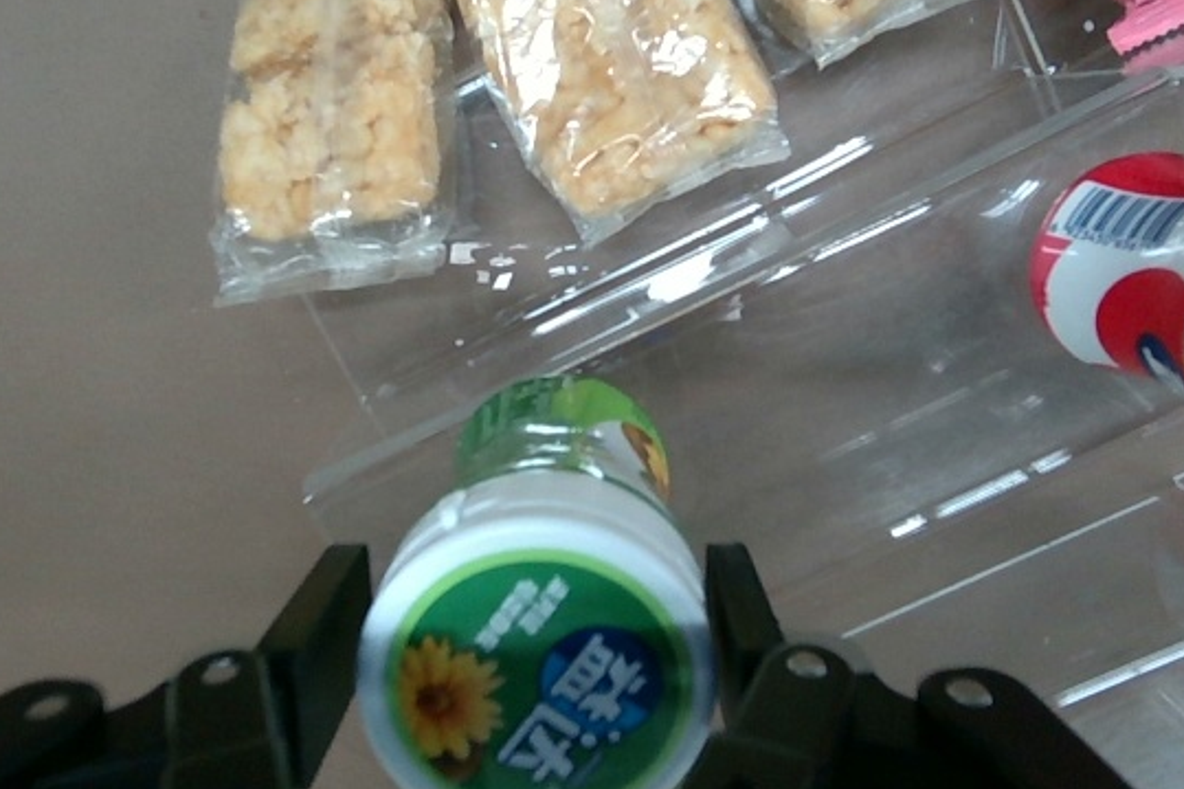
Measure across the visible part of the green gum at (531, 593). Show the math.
True size ≈ 4.9 cm
Opposite edges: (376, 593), (704, 593)
Size in the image = 704 - 376 = 328 px
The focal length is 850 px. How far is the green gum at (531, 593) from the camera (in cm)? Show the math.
Depth = focal length × true size / size in the image = 850 × 4.9 / 328 = 12.7 cm
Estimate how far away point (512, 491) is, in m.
0.131
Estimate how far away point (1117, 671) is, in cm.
15.2
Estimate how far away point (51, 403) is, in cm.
30.0
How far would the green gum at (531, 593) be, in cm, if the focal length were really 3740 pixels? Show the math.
Depth = focal length × true size / size in the image = 3740 × 4.9 / 328 = 55.9 cm
